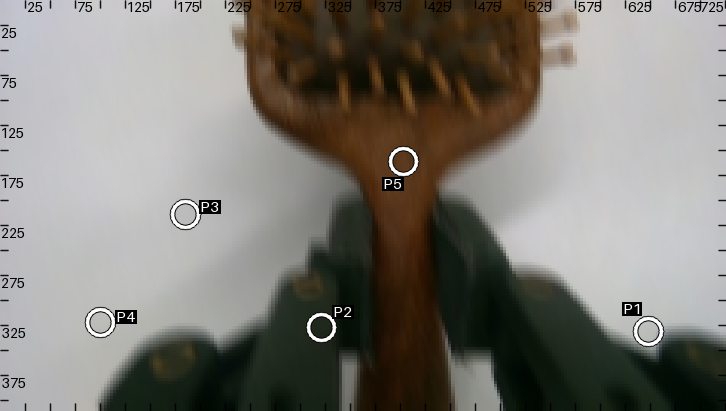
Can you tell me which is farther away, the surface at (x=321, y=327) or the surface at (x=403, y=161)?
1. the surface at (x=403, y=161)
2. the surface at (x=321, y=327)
1
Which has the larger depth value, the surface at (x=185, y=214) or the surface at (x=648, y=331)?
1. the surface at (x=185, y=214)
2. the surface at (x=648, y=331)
1
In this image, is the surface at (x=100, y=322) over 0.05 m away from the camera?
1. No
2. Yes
2
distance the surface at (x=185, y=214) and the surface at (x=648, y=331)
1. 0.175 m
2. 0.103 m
1
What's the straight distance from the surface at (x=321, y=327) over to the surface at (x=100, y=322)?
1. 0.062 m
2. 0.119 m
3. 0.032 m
2
